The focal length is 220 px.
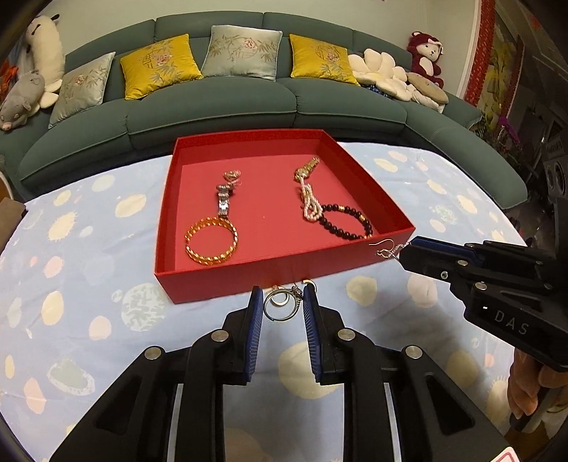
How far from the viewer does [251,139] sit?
326 mm

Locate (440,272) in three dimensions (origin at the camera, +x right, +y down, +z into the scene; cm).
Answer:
(9.6, 2.5, 11.1)

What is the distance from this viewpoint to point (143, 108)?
658 millimetres

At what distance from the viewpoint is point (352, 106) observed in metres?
0.902

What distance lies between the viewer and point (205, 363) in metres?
0.060

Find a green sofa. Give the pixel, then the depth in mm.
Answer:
(229, 108), 745 mm

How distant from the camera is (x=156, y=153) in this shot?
771mm

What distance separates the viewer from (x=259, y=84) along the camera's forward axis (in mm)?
845

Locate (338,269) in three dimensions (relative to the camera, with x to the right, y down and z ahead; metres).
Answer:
(0.052, 0.036, 0.207)

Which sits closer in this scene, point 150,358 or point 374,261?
point 150,358

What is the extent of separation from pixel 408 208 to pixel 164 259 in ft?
1.078

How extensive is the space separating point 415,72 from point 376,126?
118.3 centimetres

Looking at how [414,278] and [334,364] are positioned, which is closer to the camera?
[334,364]

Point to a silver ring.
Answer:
(282, 305)

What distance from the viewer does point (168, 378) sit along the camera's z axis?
0.060 metres

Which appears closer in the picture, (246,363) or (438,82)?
(246,363)

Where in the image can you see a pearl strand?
(309, 207)

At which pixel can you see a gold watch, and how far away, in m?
[306,171], 0.326 m

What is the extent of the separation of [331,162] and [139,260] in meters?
0.302

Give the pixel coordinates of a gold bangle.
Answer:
(211, 241)

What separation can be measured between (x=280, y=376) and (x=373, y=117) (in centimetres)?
114.2

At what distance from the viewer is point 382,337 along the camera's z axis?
0.169m

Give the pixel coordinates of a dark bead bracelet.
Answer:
(347, 221)
